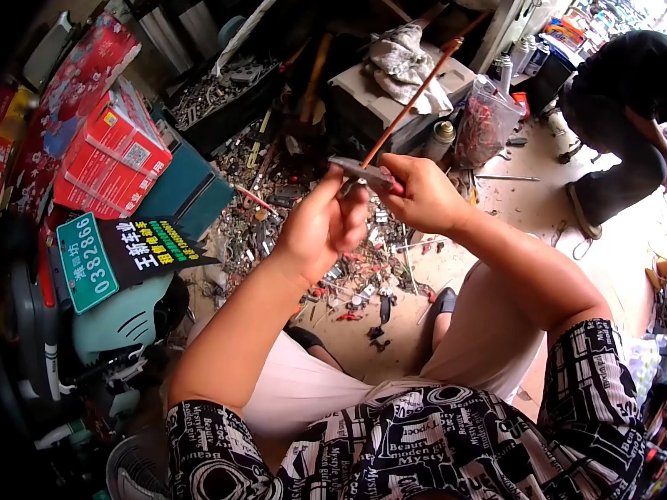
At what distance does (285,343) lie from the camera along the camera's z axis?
0.40 meters

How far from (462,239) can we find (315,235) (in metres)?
0.16

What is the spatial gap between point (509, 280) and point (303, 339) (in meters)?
0.54

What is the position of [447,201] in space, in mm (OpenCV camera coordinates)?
(127, -54, 262)

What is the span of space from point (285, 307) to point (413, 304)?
50.4 cm

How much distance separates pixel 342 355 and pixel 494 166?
769mm

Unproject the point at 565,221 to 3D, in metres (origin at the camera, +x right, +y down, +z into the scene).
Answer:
(0.851, -0.096, 0.657)

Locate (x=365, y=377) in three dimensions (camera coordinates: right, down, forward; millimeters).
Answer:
(83, 359, 658)

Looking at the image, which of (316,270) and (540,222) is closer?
(316,270)

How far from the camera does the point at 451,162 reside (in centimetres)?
70.0

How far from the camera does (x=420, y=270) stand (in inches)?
27.00

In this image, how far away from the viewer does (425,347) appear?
0.65m

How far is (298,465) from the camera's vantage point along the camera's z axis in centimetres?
18.4

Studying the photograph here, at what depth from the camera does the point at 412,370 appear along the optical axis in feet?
2.15

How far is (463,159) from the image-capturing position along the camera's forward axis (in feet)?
2.17

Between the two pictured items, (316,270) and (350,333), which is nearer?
(316,270)

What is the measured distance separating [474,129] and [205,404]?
30.43 inches

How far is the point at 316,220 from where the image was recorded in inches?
9.40

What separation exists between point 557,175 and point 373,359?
37.24 inches

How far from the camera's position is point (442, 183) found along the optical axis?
0.27 metres
